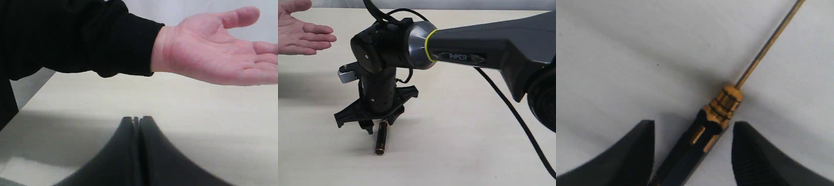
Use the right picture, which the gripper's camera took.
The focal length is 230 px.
* **the screwdriver located at (721, 106) offset from the fingertips along pointing direction:** 0.9 cm
* **the screwdriver located at (721, 106) lateral displacement from the fingertips:** 1.5 cm right
* **Wrist image vertical direction from the gripper axis for the screwdriver located at (721, 106):** up
